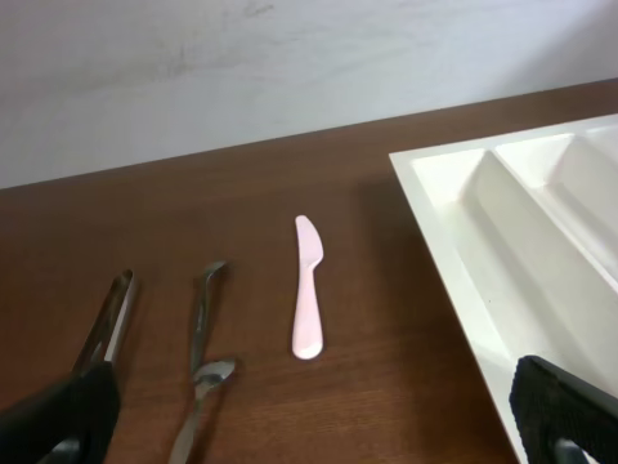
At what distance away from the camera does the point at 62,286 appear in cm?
41.1

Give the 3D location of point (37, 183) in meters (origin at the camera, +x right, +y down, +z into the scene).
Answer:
(-0.406, -0.072, 0.632)

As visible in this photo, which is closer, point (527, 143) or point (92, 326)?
point (92, 326)

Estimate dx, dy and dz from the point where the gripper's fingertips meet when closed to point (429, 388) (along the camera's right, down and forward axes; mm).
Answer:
(74, 63, 162)

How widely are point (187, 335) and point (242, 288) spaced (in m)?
0.061

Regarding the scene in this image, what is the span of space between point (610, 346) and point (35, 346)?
0.421 metres

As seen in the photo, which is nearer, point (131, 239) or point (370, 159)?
point (131, 239)

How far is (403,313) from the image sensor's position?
309mm

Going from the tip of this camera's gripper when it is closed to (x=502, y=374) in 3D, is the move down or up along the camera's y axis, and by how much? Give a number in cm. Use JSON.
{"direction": "down", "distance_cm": 3.7}

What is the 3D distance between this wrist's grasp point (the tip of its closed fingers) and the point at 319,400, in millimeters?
184

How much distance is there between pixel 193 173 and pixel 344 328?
0.349 m

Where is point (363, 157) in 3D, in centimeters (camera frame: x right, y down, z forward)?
(6.8, -9.1, 51.6)

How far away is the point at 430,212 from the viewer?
0.329 m

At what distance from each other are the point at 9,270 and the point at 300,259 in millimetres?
324

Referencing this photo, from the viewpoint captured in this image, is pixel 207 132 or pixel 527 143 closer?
pixel 527 143

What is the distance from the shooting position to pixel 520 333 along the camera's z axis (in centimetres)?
27.8

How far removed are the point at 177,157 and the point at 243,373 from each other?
0.412 meters

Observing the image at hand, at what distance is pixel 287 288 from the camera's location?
35.3cm

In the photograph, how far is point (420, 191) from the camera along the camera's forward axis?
0.354m

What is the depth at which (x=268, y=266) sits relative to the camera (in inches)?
14.96

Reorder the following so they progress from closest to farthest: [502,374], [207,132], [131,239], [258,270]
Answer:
[502,374] → [258,270] → [131,239] → [207,132]

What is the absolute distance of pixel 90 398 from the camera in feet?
0.281

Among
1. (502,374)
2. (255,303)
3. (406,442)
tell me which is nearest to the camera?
(502,374)

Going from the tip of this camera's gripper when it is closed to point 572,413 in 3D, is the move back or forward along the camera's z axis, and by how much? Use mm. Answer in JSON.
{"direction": "back", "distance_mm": 22}

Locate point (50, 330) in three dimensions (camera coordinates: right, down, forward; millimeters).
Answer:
(-223, 85, 364)

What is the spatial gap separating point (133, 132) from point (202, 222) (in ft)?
0.764

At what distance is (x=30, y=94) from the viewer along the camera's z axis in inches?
22.27
